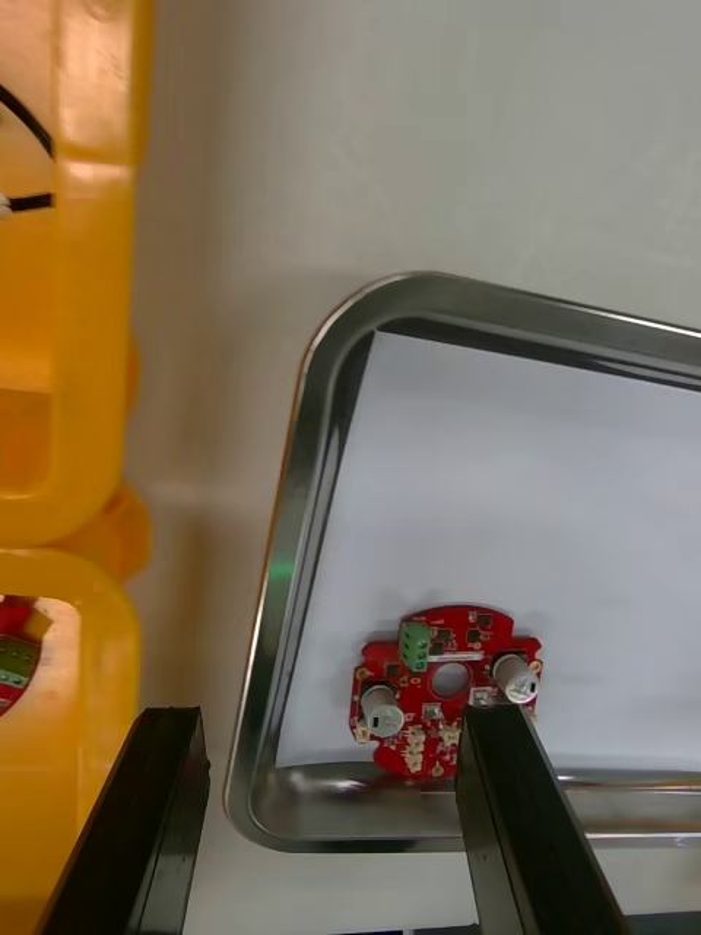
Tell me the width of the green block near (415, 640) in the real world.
0.5 inches
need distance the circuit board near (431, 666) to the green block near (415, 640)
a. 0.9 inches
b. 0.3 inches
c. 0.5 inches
a
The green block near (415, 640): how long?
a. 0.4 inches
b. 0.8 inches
b
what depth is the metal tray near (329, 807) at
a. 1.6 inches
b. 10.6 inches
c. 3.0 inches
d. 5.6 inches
b
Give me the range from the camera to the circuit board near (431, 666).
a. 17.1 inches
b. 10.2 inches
b
